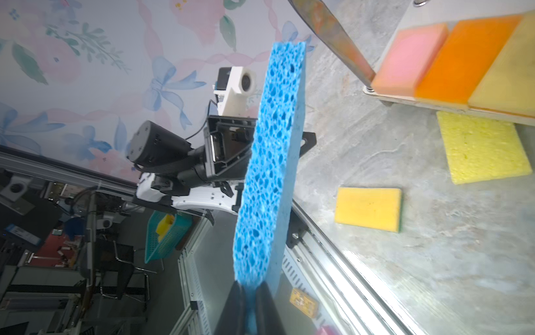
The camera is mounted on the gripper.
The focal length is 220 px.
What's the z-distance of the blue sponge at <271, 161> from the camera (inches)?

3.9 inches.

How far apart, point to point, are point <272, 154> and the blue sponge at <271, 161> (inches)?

0.1 inches.

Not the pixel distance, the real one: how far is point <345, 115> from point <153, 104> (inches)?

20.9 inches.

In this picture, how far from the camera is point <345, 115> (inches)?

21.8 inches.

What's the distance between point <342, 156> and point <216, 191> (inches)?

12.1 inches.

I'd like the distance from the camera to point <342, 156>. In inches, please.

20.6 inches.

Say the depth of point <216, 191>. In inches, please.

20.7 inches.

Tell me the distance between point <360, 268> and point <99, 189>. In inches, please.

30.0 inches.

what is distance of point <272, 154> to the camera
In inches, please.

3.9 inches.

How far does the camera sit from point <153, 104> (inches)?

24.5 inches.

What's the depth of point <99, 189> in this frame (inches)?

26.2 inches.

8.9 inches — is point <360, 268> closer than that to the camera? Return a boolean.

False

